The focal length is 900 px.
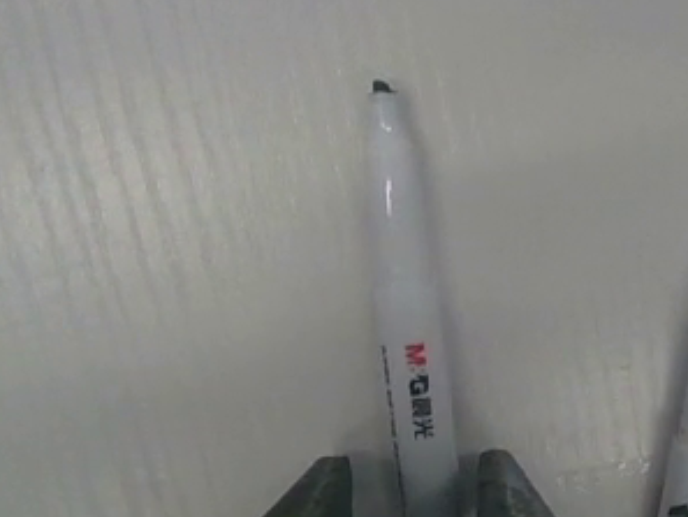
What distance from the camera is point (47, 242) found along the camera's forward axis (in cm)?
14.6

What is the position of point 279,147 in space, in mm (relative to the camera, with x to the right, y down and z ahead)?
(-9, -17, 140)

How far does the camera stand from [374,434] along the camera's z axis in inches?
5.80

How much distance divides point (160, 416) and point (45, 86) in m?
0.05

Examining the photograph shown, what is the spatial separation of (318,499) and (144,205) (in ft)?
0.18

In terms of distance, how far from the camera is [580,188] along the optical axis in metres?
0.14

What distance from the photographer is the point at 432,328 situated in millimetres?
143

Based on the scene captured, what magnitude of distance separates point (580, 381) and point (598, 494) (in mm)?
20

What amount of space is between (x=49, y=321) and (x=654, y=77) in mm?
101

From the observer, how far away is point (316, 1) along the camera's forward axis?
136 mm

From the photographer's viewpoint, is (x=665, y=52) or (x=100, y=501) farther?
(x=100, y=501)

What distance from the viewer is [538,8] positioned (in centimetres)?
13.4

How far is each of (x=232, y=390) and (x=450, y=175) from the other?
0.05 m

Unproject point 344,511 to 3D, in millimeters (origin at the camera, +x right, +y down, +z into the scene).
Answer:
(0, 36, 128)

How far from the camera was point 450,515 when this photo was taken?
0.476ft

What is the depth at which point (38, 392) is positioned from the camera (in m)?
0.15

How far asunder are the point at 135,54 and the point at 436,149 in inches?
1.83

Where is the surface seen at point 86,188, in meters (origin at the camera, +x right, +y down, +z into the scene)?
(-0.039, -0.010, 0.144)

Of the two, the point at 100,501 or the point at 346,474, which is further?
the point at 100,501

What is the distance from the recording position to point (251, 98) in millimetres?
140
